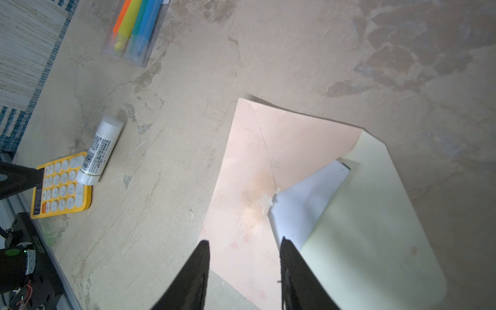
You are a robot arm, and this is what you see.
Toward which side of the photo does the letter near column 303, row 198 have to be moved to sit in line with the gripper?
left
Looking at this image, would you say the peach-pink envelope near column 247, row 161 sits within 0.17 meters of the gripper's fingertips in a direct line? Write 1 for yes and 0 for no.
1
